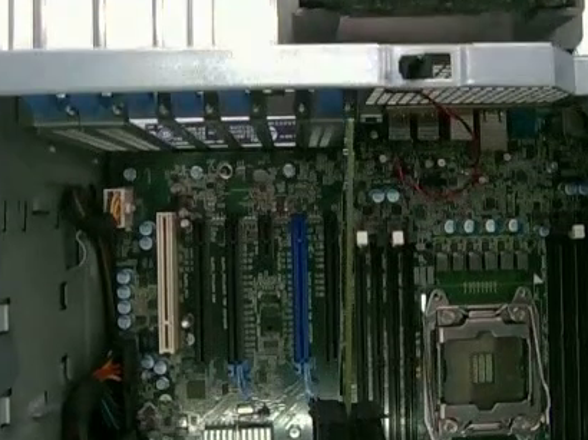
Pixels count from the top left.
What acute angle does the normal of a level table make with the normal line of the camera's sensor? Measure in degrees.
1
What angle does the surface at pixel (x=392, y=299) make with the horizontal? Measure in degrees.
2
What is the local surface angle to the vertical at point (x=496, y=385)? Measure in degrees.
89
